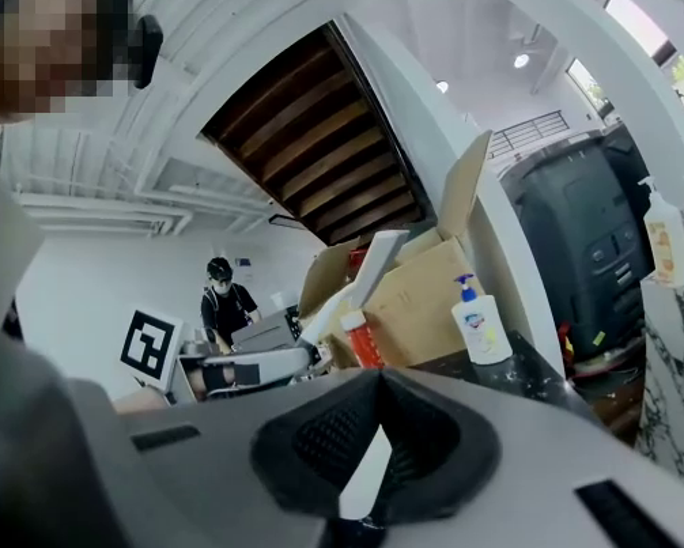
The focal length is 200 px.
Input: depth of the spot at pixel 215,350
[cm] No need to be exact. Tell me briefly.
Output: It's 21 cm away.
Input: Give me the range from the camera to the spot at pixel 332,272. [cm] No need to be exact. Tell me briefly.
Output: Looks like 81 cm.
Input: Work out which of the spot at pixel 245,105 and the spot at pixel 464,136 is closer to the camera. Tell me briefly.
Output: The spot at pixel 464,136.
